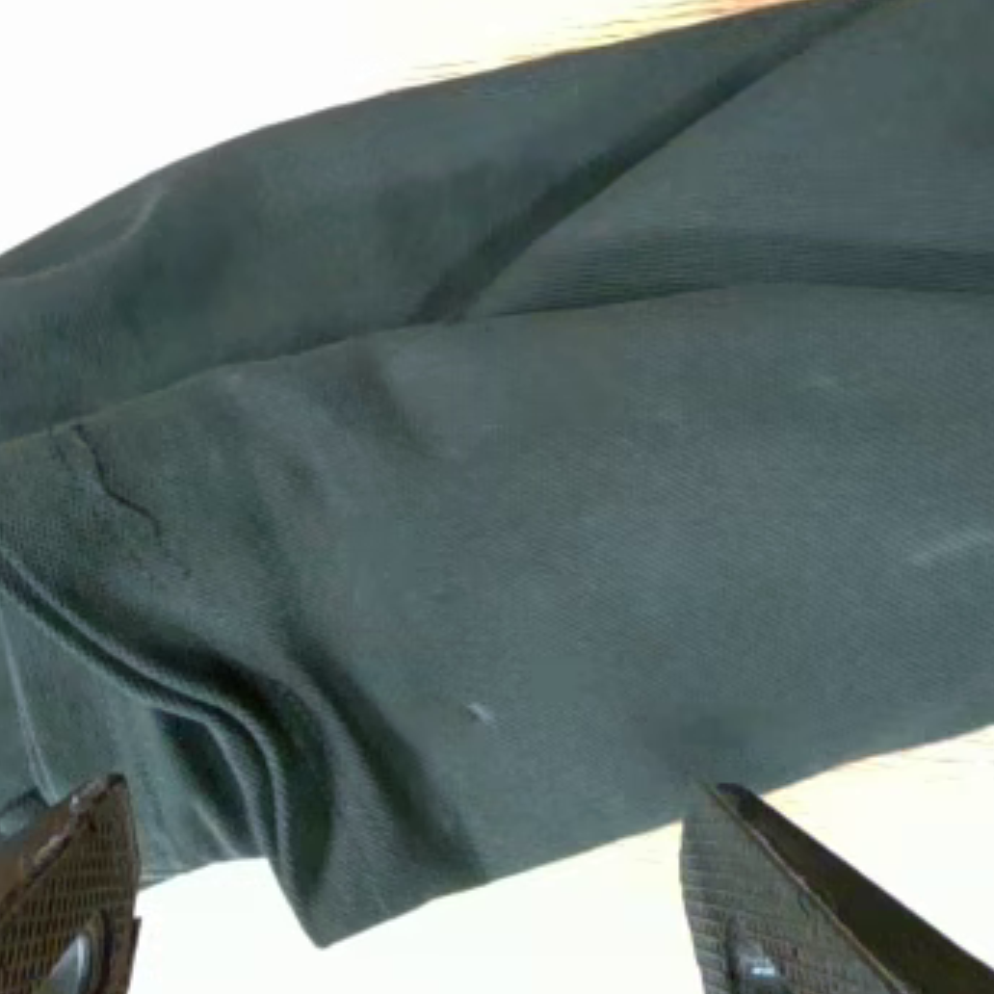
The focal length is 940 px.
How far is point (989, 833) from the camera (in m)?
0.181
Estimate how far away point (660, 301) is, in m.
0.174
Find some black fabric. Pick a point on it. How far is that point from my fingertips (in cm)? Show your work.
Where the fingertips would meet: at (428, 823), depth ≈ 9.5 cm
Black fabric: at (559, 405), depth ≈ 17.7 cm
Ahead = object depth - fingertip depth = 17.7 - 9.5 = 8.2 cm
Right of the fingertips ≈ 2.4 cm
Down from the fingertips ≈ -4.9 cm
Distance = √(ahead² + right² + down²) = √(8.2² + 2.4² + (-4.9)²) = 9.8 cm
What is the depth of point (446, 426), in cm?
18.3
